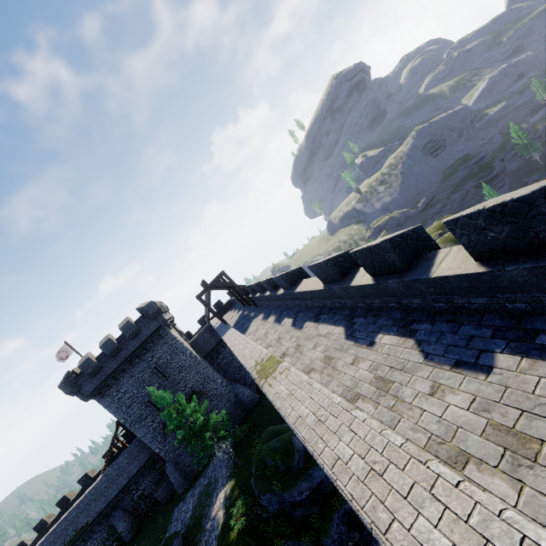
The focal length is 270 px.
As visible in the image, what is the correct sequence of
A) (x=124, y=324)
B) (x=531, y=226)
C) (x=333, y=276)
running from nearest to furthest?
(x=531, y=226)
(x=333, y=276)
(x=124, y=324)

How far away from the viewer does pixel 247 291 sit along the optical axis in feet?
83.9

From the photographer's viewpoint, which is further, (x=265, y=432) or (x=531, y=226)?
(x=265, y=432)

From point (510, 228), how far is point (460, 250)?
1555 mm

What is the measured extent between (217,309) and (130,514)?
82.1 ft

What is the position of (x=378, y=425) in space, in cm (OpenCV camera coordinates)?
(148, 214, 383)

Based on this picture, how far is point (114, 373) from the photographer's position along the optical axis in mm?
28688

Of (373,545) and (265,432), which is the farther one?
(265,432)

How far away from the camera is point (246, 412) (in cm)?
3198

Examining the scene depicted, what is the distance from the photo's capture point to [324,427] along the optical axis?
4559 millimetres

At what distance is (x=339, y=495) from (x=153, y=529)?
24630mm

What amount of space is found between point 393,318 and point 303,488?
12471 millimetres

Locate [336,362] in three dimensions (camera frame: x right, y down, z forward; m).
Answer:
(1.81, 2.54, 7.79)

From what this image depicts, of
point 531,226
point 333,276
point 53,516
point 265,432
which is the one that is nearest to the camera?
point 531,226

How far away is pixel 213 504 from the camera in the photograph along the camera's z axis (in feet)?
75.6

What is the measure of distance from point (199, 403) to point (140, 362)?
793cm

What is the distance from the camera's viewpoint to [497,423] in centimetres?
371

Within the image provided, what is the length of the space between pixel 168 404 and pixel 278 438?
33.8ft

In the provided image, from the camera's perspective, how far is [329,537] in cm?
1318

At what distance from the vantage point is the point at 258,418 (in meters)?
28.5

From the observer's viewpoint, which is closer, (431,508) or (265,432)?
(431,508)

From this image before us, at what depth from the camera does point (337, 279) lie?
937 centimetres

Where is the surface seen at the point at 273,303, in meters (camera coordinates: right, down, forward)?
(0.03, 2.06, 18.61)
